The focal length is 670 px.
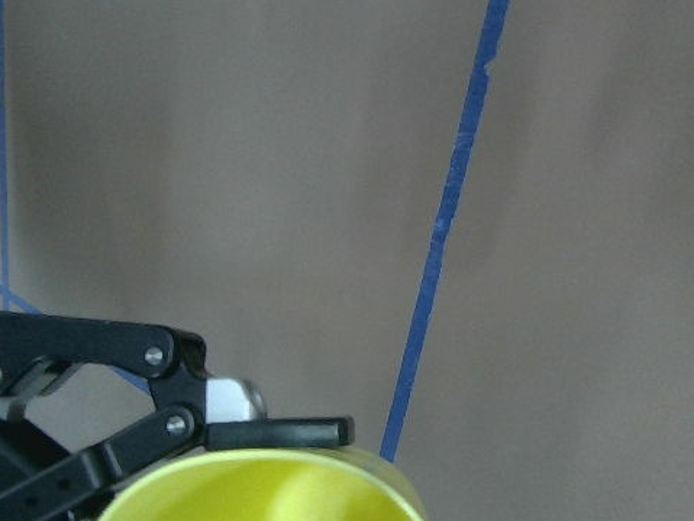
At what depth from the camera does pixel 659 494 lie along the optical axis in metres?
0.312

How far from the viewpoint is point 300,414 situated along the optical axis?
43.6 cm

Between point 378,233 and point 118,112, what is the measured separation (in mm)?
218

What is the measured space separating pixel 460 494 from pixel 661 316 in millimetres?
159

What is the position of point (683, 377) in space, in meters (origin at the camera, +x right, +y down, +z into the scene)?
(0.149, 0.052, 0.292)

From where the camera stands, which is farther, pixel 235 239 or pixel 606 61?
pixel 235 239

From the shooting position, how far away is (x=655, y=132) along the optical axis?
0.272 m

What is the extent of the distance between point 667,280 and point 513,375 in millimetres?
92

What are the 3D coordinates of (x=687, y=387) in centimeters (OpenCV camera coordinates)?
(15.1, 5.6, 29.1)

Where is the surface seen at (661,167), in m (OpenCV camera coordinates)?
(0.132, -0.039, 0.274)

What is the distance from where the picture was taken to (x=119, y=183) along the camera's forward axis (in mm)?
482

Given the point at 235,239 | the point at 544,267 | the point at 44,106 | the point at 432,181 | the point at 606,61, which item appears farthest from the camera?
the point at 44,106

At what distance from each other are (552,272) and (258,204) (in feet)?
0.606

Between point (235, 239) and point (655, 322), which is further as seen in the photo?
point (235, 239)

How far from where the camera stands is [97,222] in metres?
0.509

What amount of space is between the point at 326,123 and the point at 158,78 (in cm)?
13.5

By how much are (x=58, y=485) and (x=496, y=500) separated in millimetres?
242

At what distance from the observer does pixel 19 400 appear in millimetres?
233

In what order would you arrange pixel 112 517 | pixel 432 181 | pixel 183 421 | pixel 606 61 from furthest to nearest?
pixel 432 181, pixel 606 61, pixel 183 421, pixel 112 517

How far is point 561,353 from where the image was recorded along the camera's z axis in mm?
322

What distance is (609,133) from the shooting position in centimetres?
28.3

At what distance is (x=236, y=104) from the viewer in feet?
1.314
